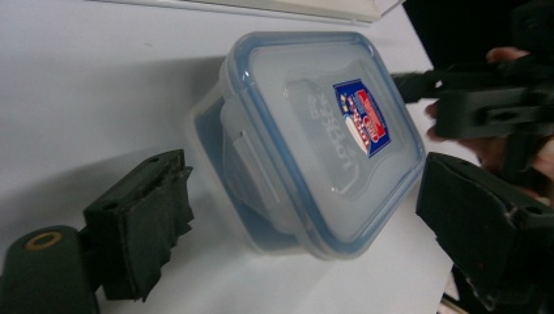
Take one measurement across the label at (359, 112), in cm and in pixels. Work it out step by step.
Physical size ≈ 3.6 cm
Edge pixels: (344, 83), (379, 148)
Apparent size = √((379 − 344)² + (148 − 83)²) = 74 px
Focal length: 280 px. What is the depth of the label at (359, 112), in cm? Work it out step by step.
Depth = focal length × physical size / apparent size = 280 × 3.6 / 74 = 13.6 cm
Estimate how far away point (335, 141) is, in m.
0.114
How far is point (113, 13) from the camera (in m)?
0.123
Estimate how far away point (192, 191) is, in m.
0.120
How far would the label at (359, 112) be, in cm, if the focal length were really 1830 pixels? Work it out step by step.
Depth = focal length × physical size / apparent size = 1830 × 3.6 / 74 = 89.0 cm
